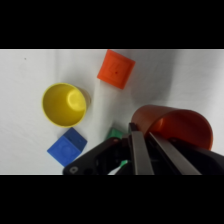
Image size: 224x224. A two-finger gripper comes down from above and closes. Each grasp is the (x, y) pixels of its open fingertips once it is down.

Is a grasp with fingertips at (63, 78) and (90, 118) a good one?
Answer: Yes

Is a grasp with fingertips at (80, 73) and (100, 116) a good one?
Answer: No

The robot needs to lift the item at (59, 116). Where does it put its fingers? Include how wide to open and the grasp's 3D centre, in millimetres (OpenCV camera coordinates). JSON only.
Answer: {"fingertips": [[59, 81], [79, 124]], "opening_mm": 90, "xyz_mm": [-83, -19, 235]}

